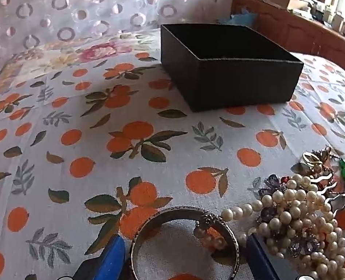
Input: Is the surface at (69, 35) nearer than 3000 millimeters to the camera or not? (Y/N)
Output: Y
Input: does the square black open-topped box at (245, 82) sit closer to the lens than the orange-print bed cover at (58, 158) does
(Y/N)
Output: N
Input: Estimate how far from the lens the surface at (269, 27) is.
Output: 160.8 centimeters
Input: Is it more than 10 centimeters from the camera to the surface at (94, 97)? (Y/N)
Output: Y
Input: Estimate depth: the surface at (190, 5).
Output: 186.9 centimeters
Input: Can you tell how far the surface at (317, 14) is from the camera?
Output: 136.3 centimeters
